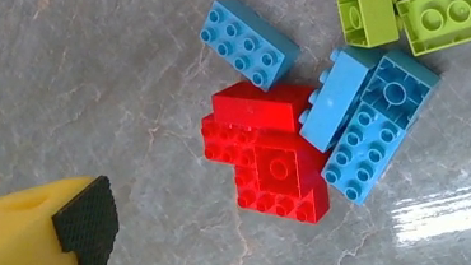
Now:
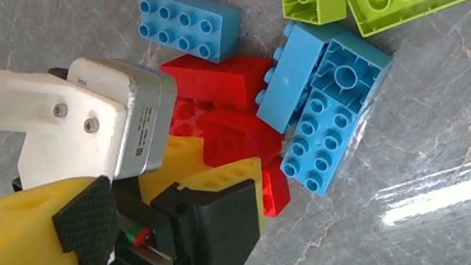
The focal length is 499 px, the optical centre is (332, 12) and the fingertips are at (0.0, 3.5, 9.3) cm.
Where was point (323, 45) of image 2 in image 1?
[369, 69]
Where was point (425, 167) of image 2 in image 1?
[467, 185]
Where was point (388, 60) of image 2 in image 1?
[437, 79]
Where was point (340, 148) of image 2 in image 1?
[383, 161]
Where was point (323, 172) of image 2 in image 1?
[364, 183]
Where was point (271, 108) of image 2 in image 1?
[314, 128]
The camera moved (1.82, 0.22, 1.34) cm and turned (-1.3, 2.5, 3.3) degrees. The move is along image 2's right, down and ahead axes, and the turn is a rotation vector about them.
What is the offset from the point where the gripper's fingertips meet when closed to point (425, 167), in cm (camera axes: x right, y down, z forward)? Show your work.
Same point in image 1: (467, 185)
Lens distortion: small
Without the rotation = (467, 185) rotated by (1.3, -2.5, -3.3) degrees = (452, 163)
Shift in x = 452 - 425 = 27 px
Pixels from centre = 452 - 332 = 120 px
Depth = (focal length * move right - pixels from centre * move ahead) / shift = (499 * 1.82 - 120 * 1.34) / 27 = (908.18 - 160.8) / 27 = 747.38 / 27 = 27.7 cm
Right of the camera = (x - centre x) * depth / focal length = (425 - 332) * 27.7 / 499 = 5.2 cm
Down from the camera = (y - centre y) * depth / focal length = (167 - 12) * 27.7 / 499 = 8.6 cm
From the fingertips = (right, down, depth) - fingertips = (5.2, 8.6, 27.7) - (0.0, 3.5, 9.3) = (5.2, 5.1, 18.4) cm
Between the fingers? no
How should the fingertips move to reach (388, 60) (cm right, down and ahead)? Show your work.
Same point in image 1: (437, 79)
Lens distortion: small
Without the rotation = (437, 79) rotated by (1.3, -2.5, -3.3) degrees = (418, 62)
Shift in x = 418 - 388 = 30 px
Pixels from centre = 418 - 332 = 86 px
Depth = (focal length * move right - pixels from centre * move ahead) / shift = (499 * 1.82 - 86 * 1.34) / 30 = (908.18 - 115.24) / 30 = 792.94 / 30 = 26.4 cm
Right of the camera = (x - centre x) * depth / focal length = (388 - 332) * 26.4 / 499 = 3.0 cm
Down from the camera = (y - centre y) * depth / focal length = (60 - 12) * 26.4 / 499 = 2.5 cm
From the fingertips = (right, down, depth) - fingertips = (3.0, 2.5, 26.4) - (0.0, 3.5, 9.3) = (3.0, -1.0, 17.1) cm
Between the fingers? no
